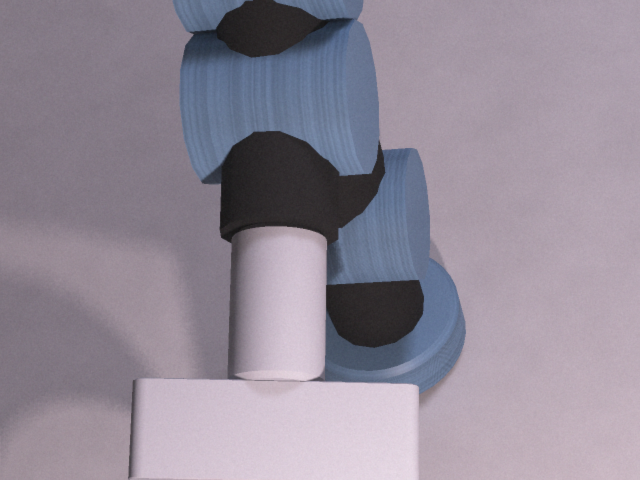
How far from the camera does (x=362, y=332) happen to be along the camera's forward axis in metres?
1.056

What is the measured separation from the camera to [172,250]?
120.1cm

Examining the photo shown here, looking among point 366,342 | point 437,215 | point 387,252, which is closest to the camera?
point 387,252

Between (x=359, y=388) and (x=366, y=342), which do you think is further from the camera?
(x=366, y=342)

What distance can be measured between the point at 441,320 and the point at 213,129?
273 millimetres

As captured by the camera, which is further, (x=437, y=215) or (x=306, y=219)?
(x=437, y=215)

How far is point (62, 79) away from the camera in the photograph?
1.336 meters

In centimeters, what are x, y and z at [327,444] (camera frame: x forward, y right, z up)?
(81.3, 0.4, -9.7)

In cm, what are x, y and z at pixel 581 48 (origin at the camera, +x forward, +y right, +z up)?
(123.4, 18.7, 13.7)

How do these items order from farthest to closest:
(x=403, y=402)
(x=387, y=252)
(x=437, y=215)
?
(x=437, y=215) → (x=387, y=252) → (x=403, y=402)

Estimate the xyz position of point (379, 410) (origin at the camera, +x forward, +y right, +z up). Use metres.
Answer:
(0.819, 0.028, -0.081)

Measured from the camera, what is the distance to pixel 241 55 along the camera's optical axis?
85.2cm

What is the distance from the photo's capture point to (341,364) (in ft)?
3.490

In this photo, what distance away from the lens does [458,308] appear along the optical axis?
3.527 ft

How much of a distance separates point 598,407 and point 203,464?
32.6cm

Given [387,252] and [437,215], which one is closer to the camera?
[387,252]

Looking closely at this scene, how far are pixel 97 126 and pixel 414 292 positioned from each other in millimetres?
350

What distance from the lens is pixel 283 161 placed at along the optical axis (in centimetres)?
83.9

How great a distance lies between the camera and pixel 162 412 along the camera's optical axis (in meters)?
0.815

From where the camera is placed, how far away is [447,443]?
105.3 centimetres

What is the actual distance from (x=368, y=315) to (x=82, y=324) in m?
0.235

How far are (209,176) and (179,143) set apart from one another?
396 mm

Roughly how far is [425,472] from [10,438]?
28.1 centimetres
